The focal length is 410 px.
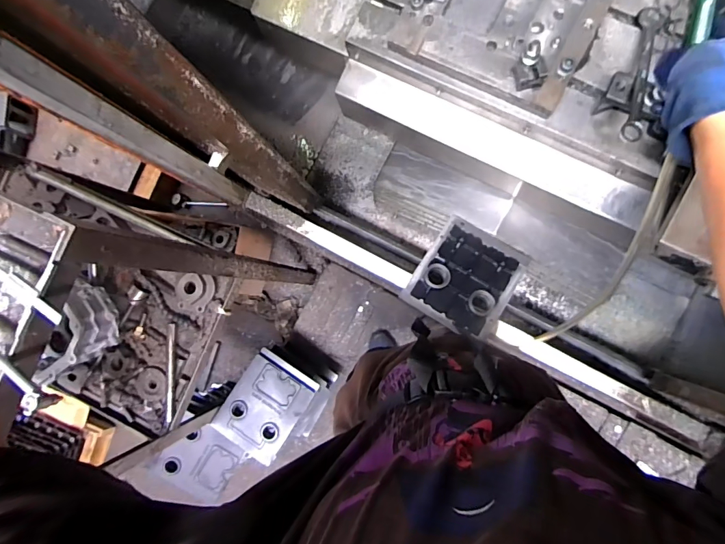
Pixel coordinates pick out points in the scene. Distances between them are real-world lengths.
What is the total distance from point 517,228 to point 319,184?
57.0 centimetres

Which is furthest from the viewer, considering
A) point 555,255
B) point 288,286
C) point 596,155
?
point 288,286

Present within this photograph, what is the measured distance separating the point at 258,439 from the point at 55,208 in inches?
31.84

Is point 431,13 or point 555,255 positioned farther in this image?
point 555,255

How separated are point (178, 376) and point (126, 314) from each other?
0.20m

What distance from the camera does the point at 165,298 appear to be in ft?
3.40

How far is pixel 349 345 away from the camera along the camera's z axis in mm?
1432

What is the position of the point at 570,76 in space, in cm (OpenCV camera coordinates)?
(36.5, -34.4, 72.7)

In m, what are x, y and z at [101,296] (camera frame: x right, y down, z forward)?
(-0.603, 0.058, 0.957)

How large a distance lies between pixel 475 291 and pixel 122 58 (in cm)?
74.2

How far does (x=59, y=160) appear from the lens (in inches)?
61.94

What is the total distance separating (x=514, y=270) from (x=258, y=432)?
83.7 cm

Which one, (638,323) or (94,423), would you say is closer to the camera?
(638,323)

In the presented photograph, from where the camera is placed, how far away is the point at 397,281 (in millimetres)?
959

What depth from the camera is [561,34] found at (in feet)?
2.39

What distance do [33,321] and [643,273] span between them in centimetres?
126.3

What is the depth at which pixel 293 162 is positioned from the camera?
4.057ft

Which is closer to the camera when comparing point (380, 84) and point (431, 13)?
point (431, 13)

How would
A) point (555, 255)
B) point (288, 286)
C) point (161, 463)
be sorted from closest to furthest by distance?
point (555, 255) → point (161, 463) → point (288, 286)

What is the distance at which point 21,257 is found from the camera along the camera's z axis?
0.56m

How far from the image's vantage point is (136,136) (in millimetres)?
450

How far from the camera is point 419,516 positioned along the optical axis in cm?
26.1

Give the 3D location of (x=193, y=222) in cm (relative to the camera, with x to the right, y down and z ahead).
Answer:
(-61.0, -18.0, 149.9)
